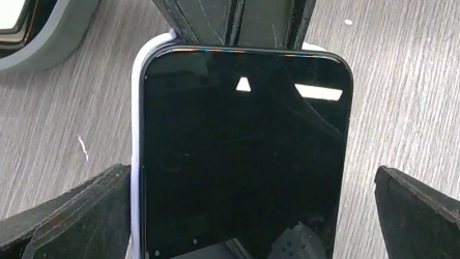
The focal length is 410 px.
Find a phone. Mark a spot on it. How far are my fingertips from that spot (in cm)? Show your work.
Where the fingertips would meet: at (257, 175), depth: about 14.9 cm
Phone: at (240, 128), depth: about 13.1 cm
Ahead = object depth - fingertip depth = 13.1 - 14.9 = -1.8 cm
Right of the fingertips: about -0.5 cm
Down from the fingertips: about -1.7 cm
Straight-line distance = sqrt(ahead^2 + right^2 + down^2) = sqrt((-1.8)^2 + (-0.5)^2 + (-1.7)^2) = 2.5 cm
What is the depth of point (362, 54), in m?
0.318
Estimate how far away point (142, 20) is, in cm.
34.2
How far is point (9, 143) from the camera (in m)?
0.342
